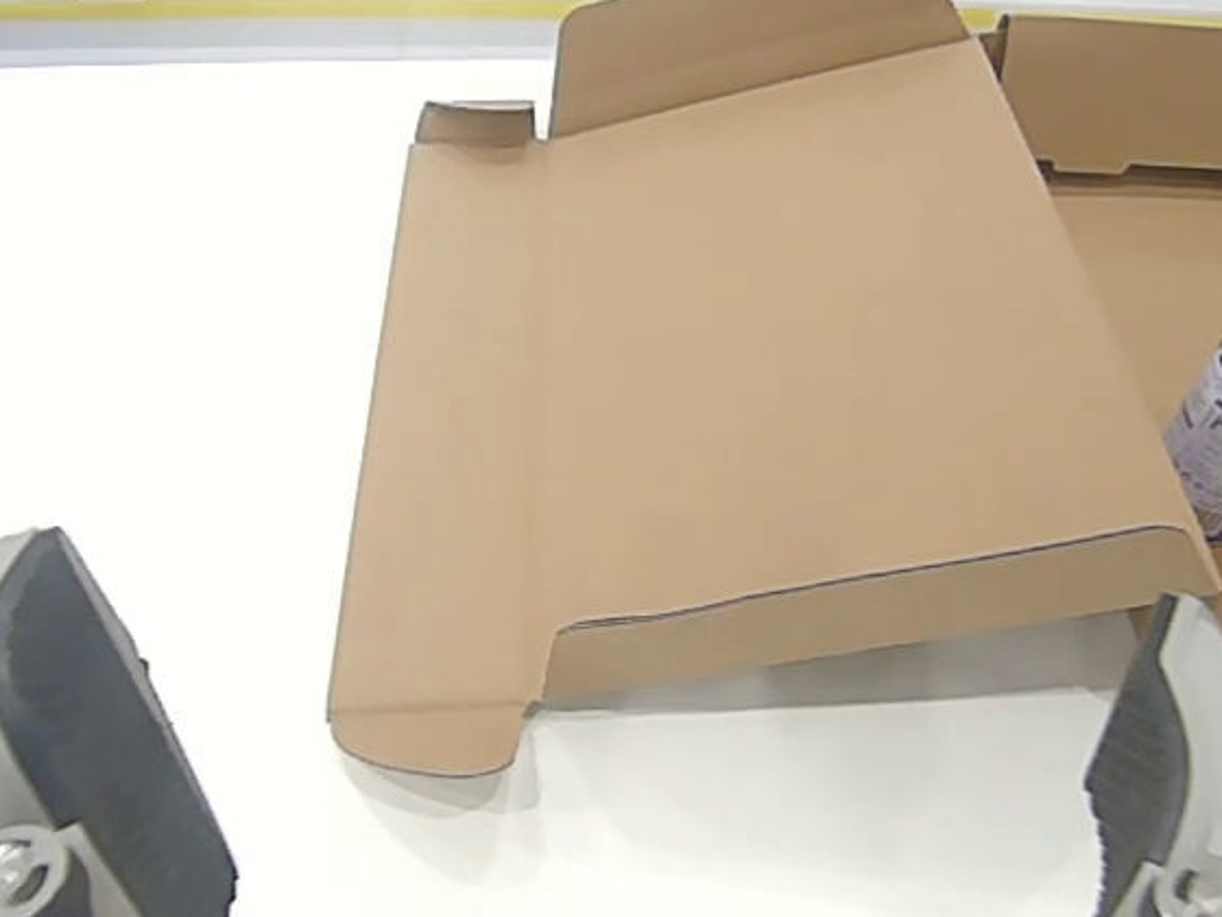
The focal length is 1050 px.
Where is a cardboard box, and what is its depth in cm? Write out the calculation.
Pixel: (753, 367)
Edge pixels: (368, 430), (1071, 254)
Apparent size = √((1071 - 368)² + (430 - 254)²) = 725 px
Physical size ≈ 26.7 cm
Depth = focal length × physical size / apparent size = 1050 × 26.7 / 725 = 38.7 cm
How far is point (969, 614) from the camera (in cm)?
28.7
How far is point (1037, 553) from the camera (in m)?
0.273
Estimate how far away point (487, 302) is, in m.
0.436
